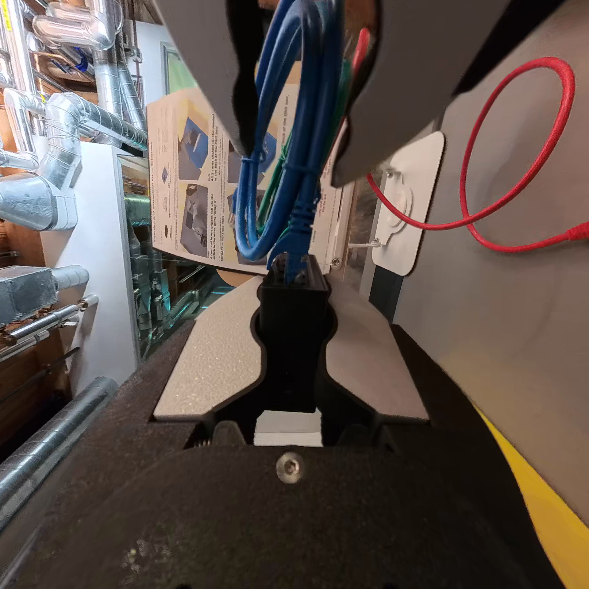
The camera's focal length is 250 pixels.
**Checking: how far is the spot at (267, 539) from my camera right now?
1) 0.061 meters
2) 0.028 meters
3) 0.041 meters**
3

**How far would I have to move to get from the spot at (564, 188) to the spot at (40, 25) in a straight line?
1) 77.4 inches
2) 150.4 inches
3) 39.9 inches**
2

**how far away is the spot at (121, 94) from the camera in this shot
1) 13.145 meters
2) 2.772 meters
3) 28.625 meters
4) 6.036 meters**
2

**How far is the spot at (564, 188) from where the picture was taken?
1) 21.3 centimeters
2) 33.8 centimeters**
1

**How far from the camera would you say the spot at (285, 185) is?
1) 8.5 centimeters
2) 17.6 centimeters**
1

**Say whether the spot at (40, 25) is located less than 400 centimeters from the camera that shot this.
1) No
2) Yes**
2

